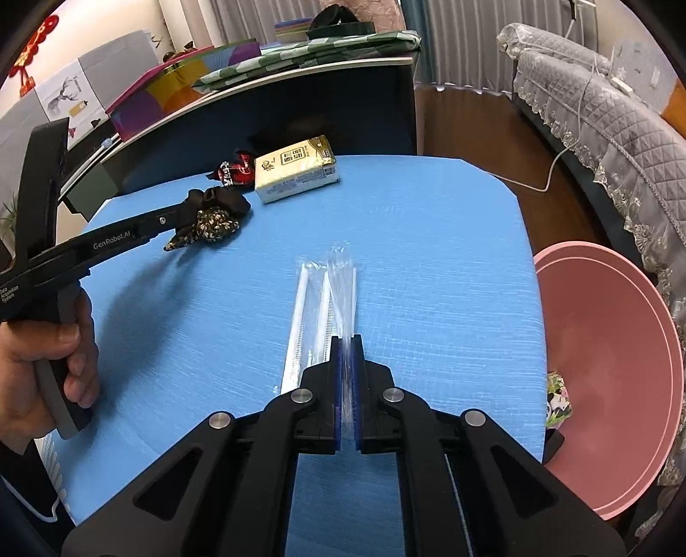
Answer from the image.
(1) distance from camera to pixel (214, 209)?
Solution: I'd estimate 19.8 cm.
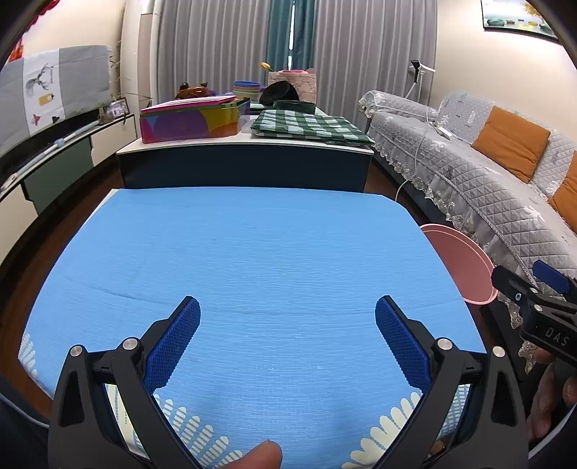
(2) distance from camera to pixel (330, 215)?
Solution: I'd estimate 40.0 cm.
